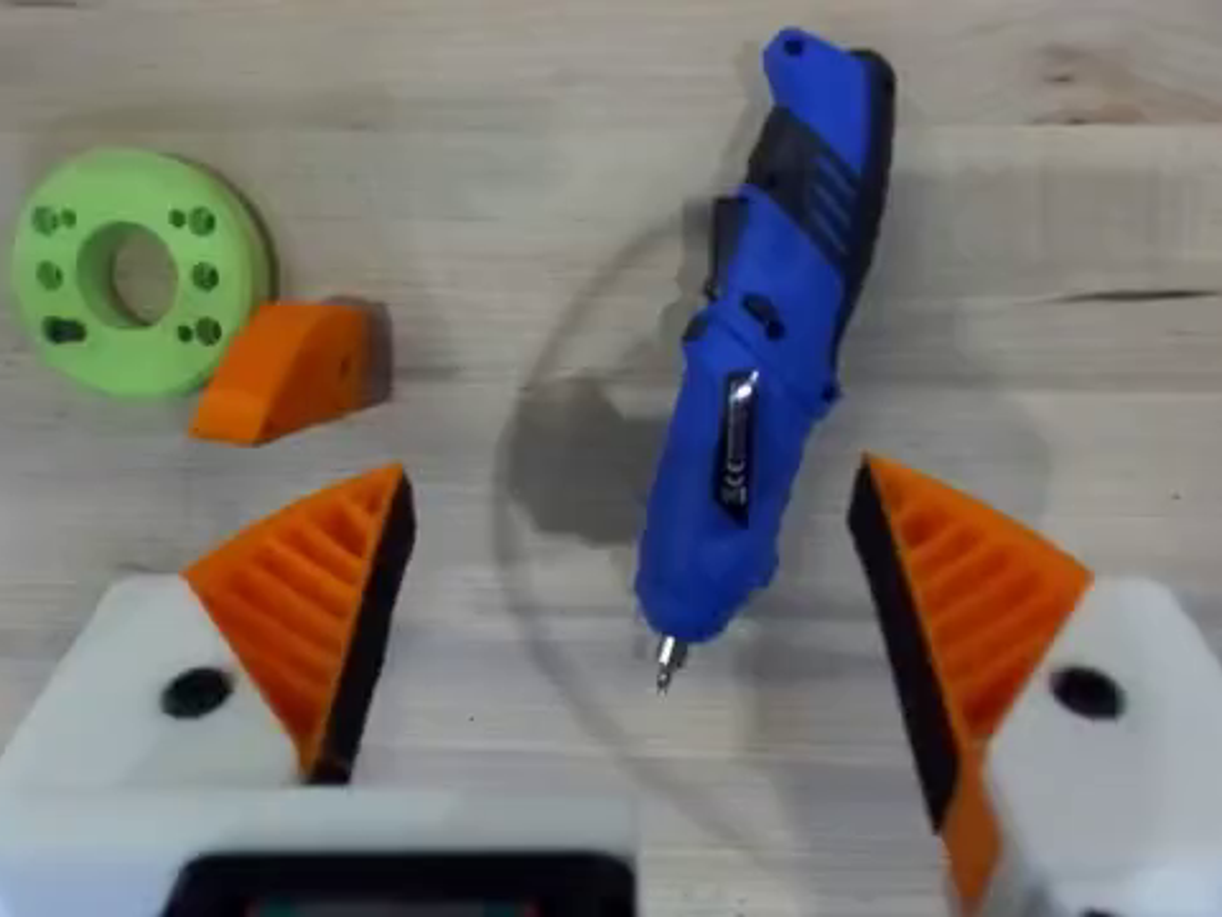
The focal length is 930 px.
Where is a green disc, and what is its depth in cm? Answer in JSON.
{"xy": [136, 268], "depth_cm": 34.9}
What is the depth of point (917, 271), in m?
0.333
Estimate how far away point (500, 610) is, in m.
0.362
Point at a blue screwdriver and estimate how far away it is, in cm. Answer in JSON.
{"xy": [759, 447], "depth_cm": 30.4}
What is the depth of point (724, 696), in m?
0.361
